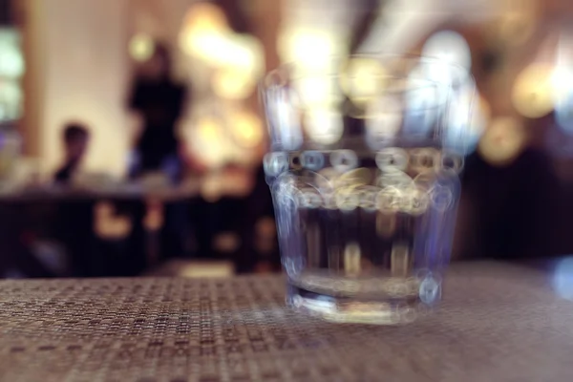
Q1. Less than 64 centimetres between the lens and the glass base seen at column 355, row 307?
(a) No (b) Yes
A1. b

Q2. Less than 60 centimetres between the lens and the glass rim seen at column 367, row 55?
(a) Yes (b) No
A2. a

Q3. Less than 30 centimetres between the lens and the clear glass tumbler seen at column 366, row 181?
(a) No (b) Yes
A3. a

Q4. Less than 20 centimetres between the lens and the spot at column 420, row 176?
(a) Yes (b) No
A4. b

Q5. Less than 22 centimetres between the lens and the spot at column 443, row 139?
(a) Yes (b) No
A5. b

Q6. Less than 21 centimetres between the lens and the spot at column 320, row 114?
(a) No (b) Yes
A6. a

